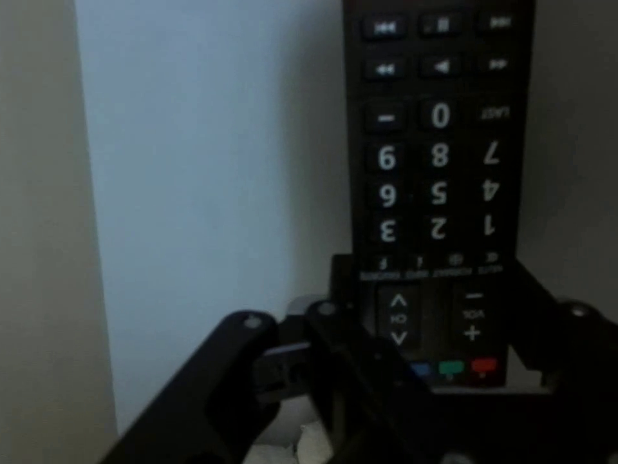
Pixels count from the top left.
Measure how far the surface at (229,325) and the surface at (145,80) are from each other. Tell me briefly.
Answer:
Roughly 10.5 centimeters.
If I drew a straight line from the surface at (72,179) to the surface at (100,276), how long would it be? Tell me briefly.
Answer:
Close to 4.5 centimeters.
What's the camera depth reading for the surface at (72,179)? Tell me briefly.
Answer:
Close to 18.0 centimeters.
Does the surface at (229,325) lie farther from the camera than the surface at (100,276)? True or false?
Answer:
false
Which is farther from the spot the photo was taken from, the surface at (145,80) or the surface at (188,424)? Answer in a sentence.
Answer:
The surface at (145,80) is the more distant one.
